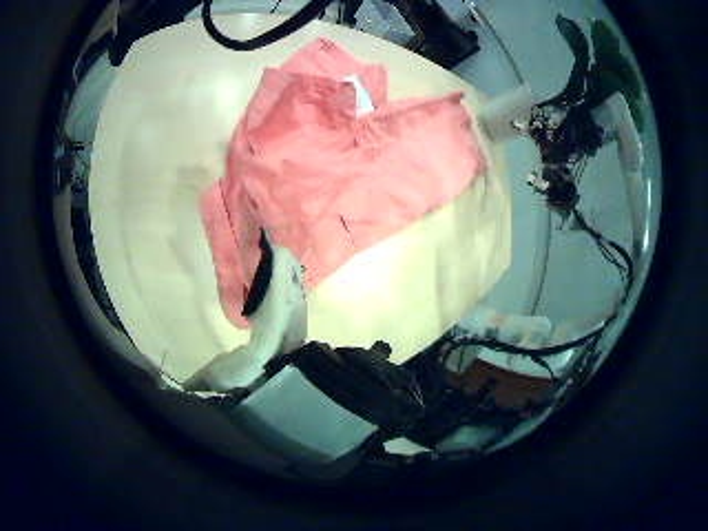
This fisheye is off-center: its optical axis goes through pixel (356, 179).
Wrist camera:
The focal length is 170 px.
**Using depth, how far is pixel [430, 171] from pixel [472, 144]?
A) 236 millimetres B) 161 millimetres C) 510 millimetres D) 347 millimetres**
A

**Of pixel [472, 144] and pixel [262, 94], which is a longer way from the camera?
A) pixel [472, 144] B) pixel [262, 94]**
A

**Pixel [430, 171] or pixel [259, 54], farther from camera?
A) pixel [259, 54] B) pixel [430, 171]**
B

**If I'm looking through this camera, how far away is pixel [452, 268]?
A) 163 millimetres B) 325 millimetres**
B

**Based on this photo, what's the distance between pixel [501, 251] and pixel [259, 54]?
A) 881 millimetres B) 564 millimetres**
A

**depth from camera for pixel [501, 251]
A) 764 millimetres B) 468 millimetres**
B

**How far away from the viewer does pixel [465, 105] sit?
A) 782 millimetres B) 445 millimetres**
B

